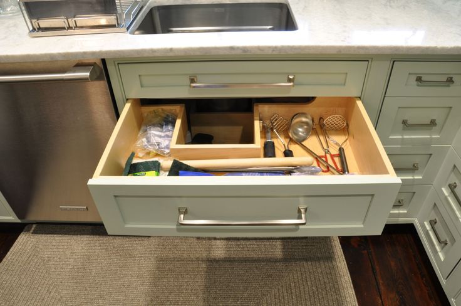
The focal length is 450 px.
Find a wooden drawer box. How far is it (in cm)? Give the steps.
Location: (251, 193)
Opposite edges: (93, 198), (399, 180)
Apparent size = √((399 - 93)² + (198 - 180)²) = 307 px
Actual size ≈ 78.5 cm
Distance = focal length · actual size / apparent size = 450 · 78.5 / 307 = 115.1 cm
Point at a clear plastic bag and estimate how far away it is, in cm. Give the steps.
Location: (155, 134)
Opposite edges: (144, 157), (166, 111)
Apparent size = √((166 - 144)² + (157 - 111)²) = 51 px
Actual size ≈ 16.0 cm
Distance = focal length · actual size / apparent size = 450 · 16.0 / 51 = 141.2 cm
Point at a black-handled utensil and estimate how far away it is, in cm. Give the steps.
Location: (269, 144)
Opposite edges: (266, 125), (270, 157)
Apparent size = √((270 - 266)² + (157 - 125)²) = 32 px
Actual size ≈ 9.9 cm
Distance = focal length · actual size / apparent size = 450 · 9.9 / 32 = 139.2 cm
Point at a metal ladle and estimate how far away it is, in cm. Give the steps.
Location: (304, 133)
Opposite edges: (293, 116), (337, 174)
Apparent size = √((337 - 293)² + (174 - 116)²) = 73 px
Actual size ≈ 23.1 cm
Distance = focal length · actual size / apparent size = 450 · 23.1 / 73 = 142.4 cm
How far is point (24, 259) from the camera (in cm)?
180.2
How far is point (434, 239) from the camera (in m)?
1.62
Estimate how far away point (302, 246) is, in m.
1.82
